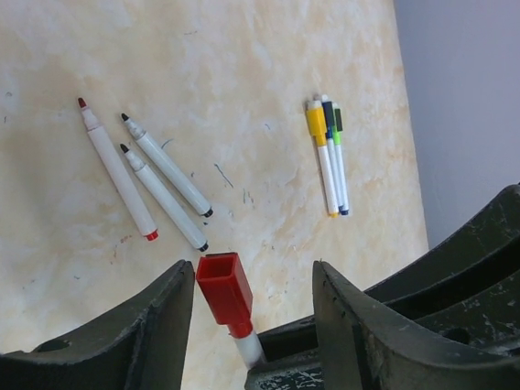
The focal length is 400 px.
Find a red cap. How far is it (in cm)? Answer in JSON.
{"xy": [222, 281], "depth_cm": 12.6}
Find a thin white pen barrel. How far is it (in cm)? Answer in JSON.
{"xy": [149, 146], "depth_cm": 23.7}
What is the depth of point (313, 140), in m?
0.375
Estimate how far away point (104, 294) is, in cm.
22.3
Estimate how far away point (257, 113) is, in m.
0.317
